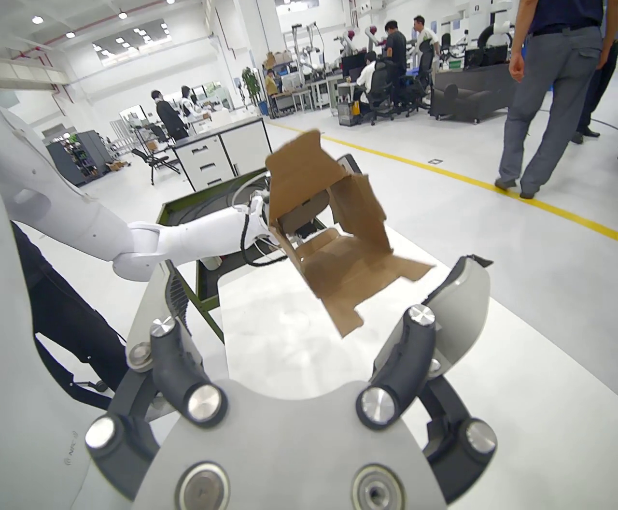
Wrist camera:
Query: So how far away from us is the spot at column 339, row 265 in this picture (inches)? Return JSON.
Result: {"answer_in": 8.7}
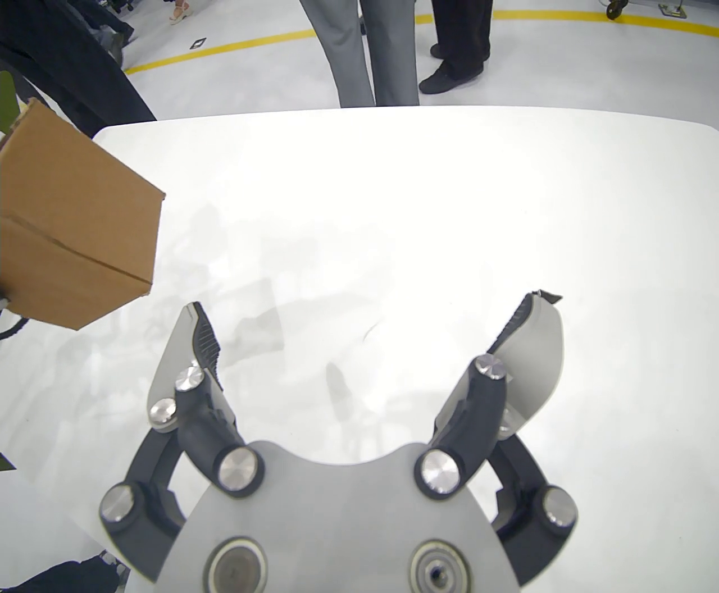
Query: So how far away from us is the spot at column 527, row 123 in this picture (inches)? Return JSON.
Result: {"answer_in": 11.7}
